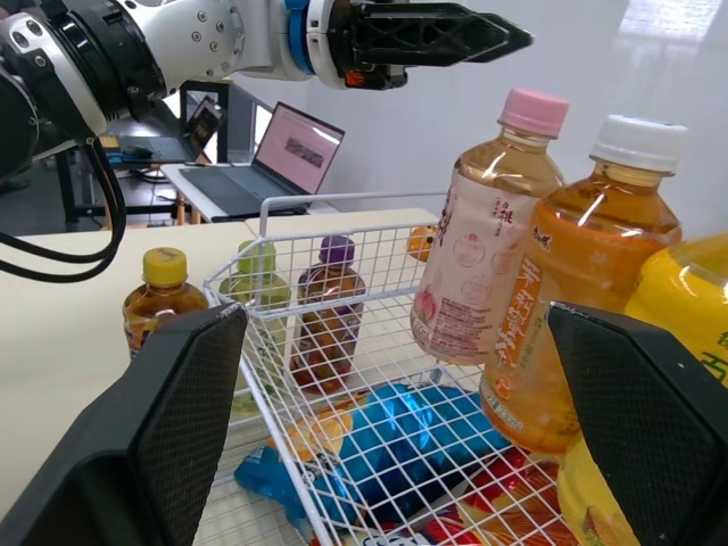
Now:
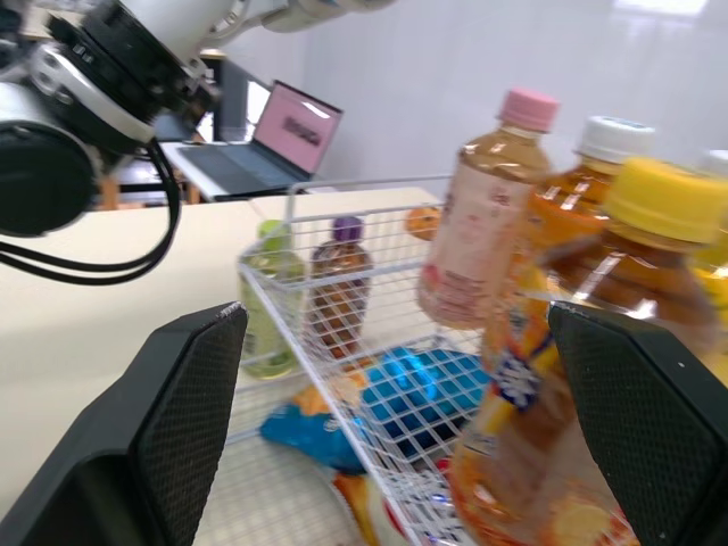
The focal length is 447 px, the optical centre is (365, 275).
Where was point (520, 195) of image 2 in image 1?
[526, 209]
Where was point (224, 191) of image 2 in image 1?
[223, 212]
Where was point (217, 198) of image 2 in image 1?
[215, 219]
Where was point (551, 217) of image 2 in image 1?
[561, 235]
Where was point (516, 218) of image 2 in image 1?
[522, 237]
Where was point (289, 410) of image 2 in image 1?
[266, 453]
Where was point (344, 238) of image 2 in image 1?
[332, 259]
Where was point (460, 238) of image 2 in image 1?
[456, 260]
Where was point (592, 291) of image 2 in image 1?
hidden
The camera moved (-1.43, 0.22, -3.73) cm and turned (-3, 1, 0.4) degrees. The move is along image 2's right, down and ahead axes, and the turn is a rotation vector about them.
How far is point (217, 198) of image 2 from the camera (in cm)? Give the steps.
Same point in image 1: (215, 219)
Lens distortion: small
Corrected for the turn = (215, 219) rotated by (3, -1, -0.4) degrees = (205, 196)
Parallax in x = 205 - 217 = -12 px
Pixels from centre = 205 - 365 = -160 px
Depth = (focal length * move right - pixels from centre * move ahead) / parallax = (447 * (-1.43) - (-160) * (-3.73)) / (-12) = (-639.21 - 596.8) / (-12) = -1236.01 / (-12) = 103.0 cm
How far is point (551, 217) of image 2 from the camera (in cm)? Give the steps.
Same point in image 1: (561, 235)
Lens distortion: small
Corrected for the turn = (561, 235) rotated by (3, -1, -0.4) degrees = (553, 210)
Parallax in y = 210 - 217 = -7 px, too small to triangulate
Estimated depth ~ 21.8 cm
